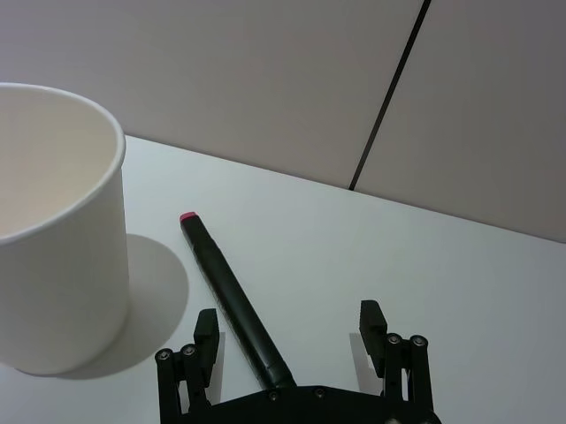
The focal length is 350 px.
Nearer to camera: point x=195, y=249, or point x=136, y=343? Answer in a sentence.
Point x=136, y=343 is closer.
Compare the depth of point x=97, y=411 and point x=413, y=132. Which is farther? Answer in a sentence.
I'd go with point x=413, y=132.
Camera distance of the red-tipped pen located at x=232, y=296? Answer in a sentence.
The depth is 0.200 m.
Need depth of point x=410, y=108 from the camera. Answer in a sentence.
It's 0.250 m away.
